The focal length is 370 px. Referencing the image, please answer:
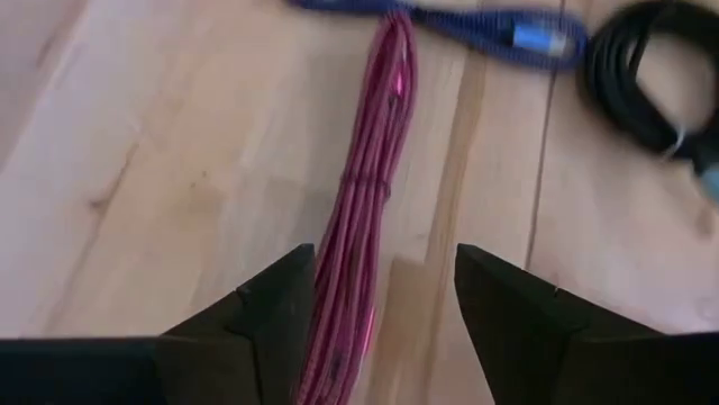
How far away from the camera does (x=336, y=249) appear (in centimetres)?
14.3

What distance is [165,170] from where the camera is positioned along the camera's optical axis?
0.15 metres

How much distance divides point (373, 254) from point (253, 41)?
114 mm

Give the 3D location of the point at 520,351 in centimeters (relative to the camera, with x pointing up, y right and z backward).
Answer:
(-3.0, 3.2, -7.1)

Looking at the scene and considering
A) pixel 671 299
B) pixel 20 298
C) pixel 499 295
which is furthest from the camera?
pixel 671 299

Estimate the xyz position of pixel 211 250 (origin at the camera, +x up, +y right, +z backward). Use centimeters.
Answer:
(-2.0, -5.9, -14.8)

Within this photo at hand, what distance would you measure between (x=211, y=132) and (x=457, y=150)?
0.362ft

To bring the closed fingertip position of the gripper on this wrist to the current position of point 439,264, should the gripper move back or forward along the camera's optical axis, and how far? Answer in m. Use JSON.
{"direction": "forward", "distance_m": 0.046}

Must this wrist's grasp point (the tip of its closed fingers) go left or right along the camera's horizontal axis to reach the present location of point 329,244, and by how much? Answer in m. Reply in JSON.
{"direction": "left", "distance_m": 0.021}

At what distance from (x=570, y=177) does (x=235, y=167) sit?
0.500 feet

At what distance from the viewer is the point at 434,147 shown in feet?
0.55

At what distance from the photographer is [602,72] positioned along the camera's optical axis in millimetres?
169

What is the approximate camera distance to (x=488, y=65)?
17.9 cm

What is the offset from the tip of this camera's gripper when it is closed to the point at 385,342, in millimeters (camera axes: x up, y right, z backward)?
(-38, 1, -37)

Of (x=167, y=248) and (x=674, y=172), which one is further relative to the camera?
(x=674, y=172)

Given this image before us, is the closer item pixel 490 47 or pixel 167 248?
pixel 167 248

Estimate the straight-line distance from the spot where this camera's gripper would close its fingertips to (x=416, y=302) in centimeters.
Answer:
5.0

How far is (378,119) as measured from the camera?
0.498 ft

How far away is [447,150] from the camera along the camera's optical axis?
0.549 ft

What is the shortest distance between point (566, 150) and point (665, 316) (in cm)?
8.4

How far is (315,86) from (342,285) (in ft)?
0.30

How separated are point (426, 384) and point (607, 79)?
0.16m

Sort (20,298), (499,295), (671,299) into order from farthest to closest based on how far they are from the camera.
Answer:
(671,299) → (20,298) → (499,295)

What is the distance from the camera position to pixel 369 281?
0.15 m

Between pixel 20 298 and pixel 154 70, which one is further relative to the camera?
pixel 154 70

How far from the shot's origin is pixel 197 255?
0.483 feet

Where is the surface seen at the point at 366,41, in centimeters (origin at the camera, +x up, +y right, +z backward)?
(7.7, 0.5, -17.6)
